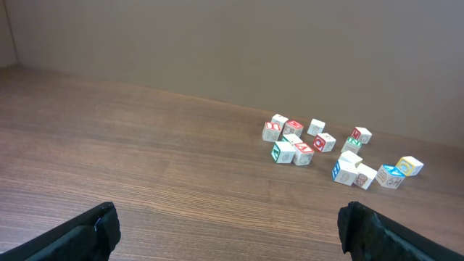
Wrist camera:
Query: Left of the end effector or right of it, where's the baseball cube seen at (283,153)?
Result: right
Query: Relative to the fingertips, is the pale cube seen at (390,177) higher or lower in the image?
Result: higher
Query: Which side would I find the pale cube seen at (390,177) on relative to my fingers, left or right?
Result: right
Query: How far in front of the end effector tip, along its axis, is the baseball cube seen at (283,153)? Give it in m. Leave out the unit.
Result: 0.291
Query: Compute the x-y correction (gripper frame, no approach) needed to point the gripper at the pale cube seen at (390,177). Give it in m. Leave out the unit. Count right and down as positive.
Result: [0.286, 0.188]
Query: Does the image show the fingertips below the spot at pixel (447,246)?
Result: no
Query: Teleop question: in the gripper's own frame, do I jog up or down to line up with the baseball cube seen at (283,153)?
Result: down
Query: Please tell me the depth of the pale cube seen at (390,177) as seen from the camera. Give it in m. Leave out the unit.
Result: 0.421
